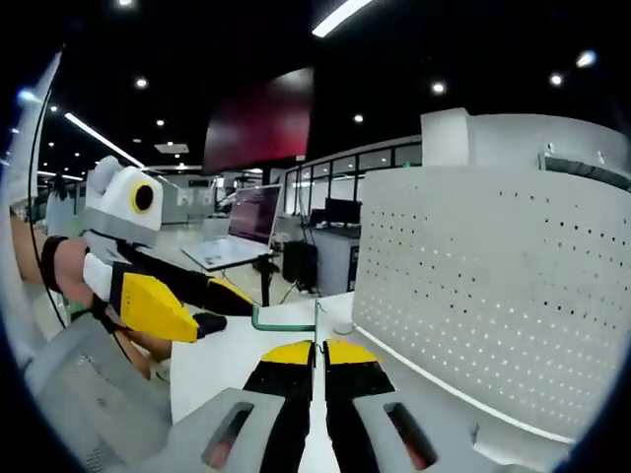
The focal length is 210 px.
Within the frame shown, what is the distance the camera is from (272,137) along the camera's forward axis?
598mm

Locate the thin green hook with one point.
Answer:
(282,327)

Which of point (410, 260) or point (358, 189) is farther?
point (358, 189)

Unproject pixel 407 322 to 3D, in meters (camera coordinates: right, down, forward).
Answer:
(0.168, 0.150, 0.351)

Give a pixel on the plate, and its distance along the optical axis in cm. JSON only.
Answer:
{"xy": [493, 286], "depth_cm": 21.3}

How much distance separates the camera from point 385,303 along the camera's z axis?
1.323 ft

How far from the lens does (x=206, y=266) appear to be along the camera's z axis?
0.551 meters

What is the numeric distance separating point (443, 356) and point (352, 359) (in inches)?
12.27

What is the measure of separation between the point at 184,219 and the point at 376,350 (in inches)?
237.56

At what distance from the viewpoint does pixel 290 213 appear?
228.28 inches

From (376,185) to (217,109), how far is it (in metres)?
0.849

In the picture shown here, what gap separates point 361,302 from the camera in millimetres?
468

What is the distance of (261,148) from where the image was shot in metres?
0.624

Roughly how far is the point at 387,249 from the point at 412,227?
74 millimetres

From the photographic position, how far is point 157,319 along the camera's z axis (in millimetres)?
72

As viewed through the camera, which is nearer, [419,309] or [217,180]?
[419,309]

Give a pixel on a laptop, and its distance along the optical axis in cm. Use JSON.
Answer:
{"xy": [242, 232], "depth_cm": 83.7}

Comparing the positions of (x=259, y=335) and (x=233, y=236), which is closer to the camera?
(x=259, y=335)

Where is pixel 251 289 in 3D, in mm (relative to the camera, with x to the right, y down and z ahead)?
(-855, 577, 2522)

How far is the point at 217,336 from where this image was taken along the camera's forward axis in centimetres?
38.8
